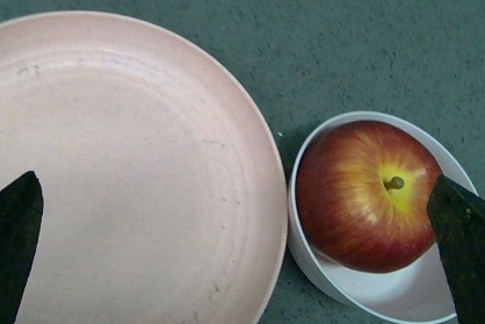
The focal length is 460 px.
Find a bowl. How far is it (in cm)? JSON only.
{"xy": [363, 290], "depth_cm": 26.6}
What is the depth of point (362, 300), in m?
0.263
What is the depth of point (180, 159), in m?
0.287
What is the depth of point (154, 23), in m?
0.344
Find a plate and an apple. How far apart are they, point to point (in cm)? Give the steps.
Plate: pixel (149, 146), depth ≈ 28.6 cm
Apple: pixel (366, 180), depth ≈ 23.1 cm
Difference in the image plane ≈ 11.4 cm
Depth difference = 28.6 − 23.1 = 5.5 cm
Straight-line distance = √(difference in the image plane² + depth difference²) = √(11.4² + 5.5²) = 12.7 cm
